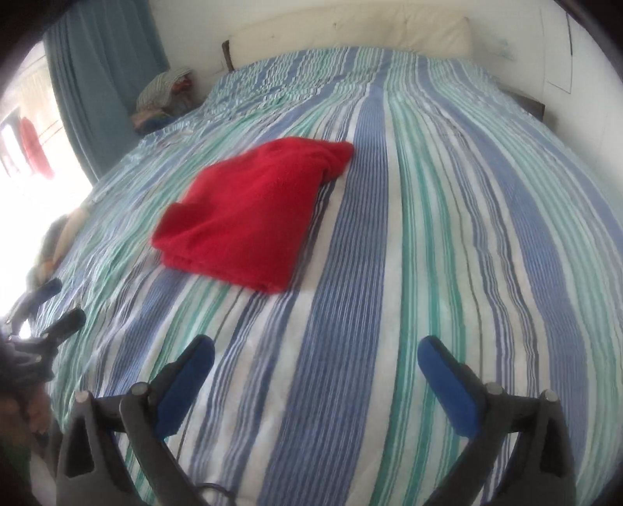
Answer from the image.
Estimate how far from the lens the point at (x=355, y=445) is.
11.6 centimetres.
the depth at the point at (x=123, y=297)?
23.4 centimetres.
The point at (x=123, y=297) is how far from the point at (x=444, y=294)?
35.3 centimetres.
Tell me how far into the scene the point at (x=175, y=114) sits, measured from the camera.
150.7 centimetres.
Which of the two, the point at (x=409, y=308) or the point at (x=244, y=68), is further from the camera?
The point at (x=244, y=68).
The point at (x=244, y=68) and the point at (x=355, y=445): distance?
185.6 centimetres.
